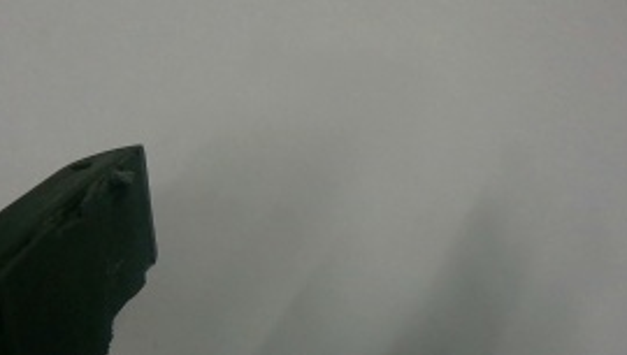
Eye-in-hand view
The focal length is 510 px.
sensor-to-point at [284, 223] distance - 153 millimetres
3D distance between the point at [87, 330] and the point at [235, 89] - 113 millimetres
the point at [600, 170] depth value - 164 millimetres
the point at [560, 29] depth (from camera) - 197 millimetres
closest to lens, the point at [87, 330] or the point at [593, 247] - the point at [87, 330]
